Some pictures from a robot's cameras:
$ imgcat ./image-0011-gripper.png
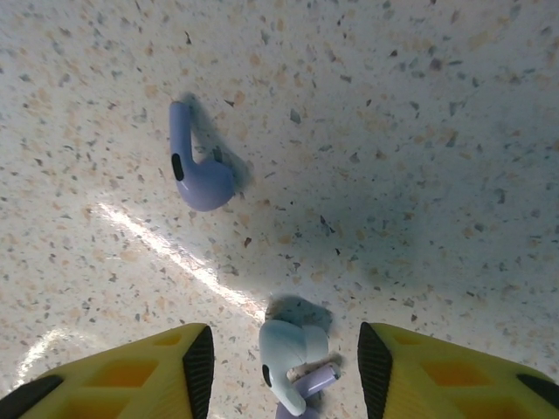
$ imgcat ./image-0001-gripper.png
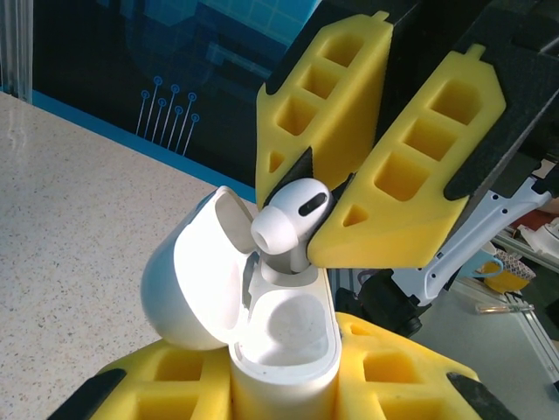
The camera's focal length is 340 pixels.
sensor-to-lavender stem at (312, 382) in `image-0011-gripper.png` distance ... 12 cm
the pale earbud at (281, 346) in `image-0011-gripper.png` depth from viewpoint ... 11 cm
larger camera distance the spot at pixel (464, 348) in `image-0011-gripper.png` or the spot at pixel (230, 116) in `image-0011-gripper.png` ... The spot at pixel (230, 116) in `image-0011-gripper.png`
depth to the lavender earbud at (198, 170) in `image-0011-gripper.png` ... 10 cm
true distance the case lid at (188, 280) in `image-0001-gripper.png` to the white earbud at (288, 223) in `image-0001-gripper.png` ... 3 cm
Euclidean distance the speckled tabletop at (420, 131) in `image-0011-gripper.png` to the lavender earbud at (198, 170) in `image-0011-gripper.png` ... 6 cm
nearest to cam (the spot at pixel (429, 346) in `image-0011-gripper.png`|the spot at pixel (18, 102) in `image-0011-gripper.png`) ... The spot at pixel (429, 346) in `image-0011-gripper.png`
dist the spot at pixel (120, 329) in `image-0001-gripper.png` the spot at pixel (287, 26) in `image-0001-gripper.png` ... 54 cm
